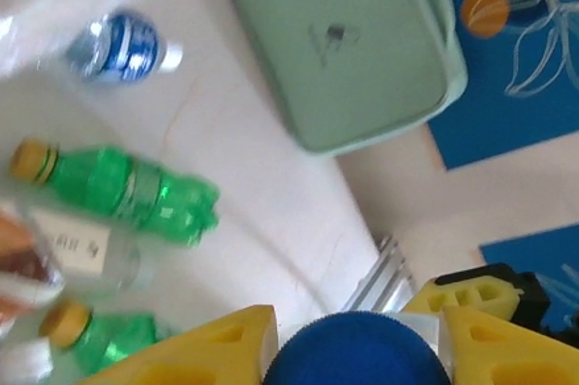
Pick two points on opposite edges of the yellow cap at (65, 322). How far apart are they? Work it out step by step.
Actual size ≈ 2.6 cm
Opposite edges: (48, 311), (80, 333)
Size in the image = √((80 − 48)² + (333 − 311)²) = 39 px
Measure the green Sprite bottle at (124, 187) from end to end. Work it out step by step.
Actual size ≈ 16.1 cm
Opposite edges: (17, 148), (217, 221)
Size in the image = √((217 − 17)² + (221 − 148)²) = 213 px
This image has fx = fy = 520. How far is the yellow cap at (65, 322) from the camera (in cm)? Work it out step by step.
Distance = focal length × actual size / size in the image = 520 × 2.6 / 39 = 34.7 cm
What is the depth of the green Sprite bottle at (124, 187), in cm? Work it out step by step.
Distance = focal length × actual size / size in the image = 520 × 16.1 / 213 = 39.3 cm
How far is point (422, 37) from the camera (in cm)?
56.6
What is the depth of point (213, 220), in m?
0.450
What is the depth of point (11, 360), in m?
0.304
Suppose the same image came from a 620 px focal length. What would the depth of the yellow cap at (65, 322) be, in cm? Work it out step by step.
Distance = focal length × actual size / size in the image = 620 × 2.6 / 39 = 41.3 cm
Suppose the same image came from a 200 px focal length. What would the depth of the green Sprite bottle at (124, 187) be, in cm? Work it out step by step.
Distance = focal length × actual size / size in the image = 200 × 16.1 / 213 = 15.1 cm
